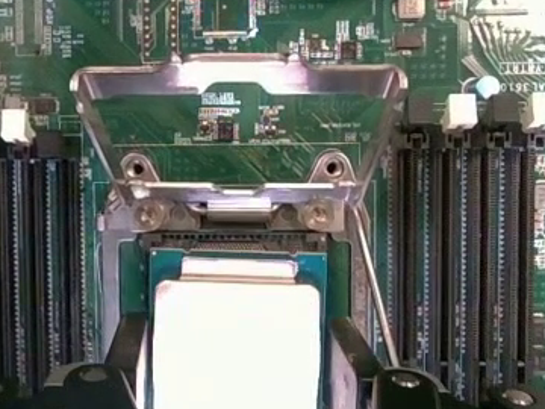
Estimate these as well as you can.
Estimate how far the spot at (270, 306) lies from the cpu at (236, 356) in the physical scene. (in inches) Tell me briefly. As the crow flies, the cpu at (236, 356) to the spot at (270, 306) is 0.6 inches.
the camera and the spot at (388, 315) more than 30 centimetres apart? Nope
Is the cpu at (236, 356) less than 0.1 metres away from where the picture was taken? Nope
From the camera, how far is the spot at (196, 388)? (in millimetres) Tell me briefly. The camera sees the spot at (196, 388) at a depth of 142 millimetres.
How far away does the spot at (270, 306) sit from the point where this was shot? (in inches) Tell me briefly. The depth of the spot at (270, 306) is 5.6 inches.
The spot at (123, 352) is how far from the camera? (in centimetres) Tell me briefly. The estimated depth of the spot at (123, 352) from the camera is 12.6 centimetres.
